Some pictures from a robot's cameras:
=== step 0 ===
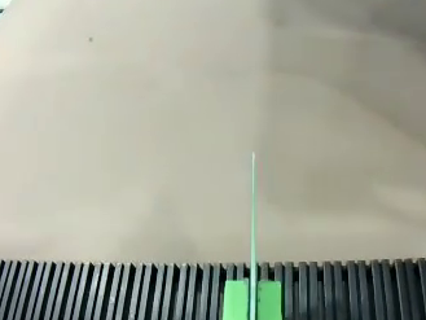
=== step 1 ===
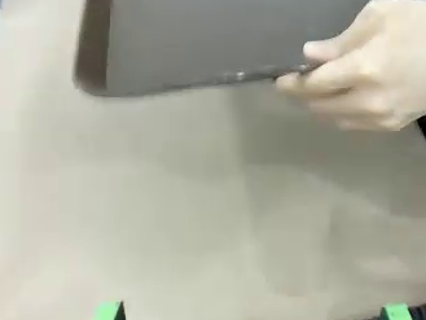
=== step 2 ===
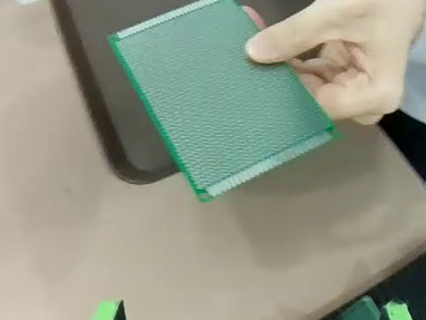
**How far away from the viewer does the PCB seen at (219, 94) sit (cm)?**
27.1 cm

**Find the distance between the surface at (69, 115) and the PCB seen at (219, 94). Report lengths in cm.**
43.9 cm

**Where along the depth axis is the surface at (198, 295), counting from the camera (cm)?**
52.6 cm

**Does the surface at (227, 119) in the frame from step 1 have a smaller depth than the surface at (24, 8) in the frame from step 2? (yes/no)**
Yes

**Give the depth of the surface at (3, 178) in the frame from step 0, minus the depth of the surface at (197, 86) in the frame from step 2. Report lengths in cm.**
14.5 cm

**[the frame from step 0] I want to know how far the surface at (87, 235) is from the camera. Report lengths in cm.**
36.2 cm

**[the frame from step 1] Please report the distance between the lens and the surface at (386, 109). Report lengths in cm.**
27.6 cm

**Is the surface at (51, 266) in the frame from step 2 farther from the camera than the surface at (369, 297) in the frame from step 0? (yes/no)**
Yes

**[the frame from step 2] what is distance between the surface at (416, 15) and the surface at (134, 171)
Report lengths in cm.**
25.7 cm

